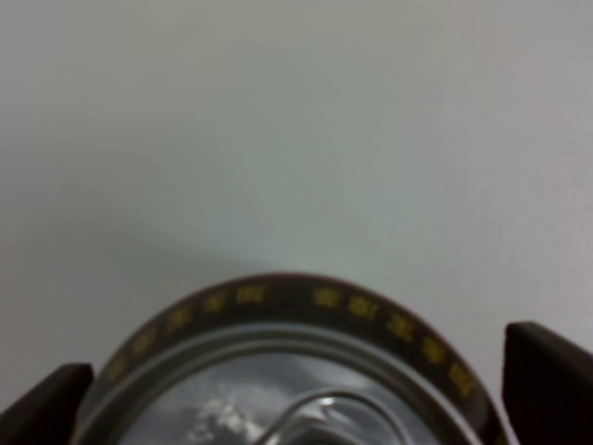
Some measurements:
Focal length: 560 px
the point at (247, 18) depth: 19.4 centimetres
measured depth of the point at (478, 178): 18.1 centimetres
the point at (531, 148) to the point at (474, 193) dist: 2.3 centimetres
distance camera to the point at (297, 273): 18.1 centimetres
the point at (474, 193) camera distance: 18.1 centimetres
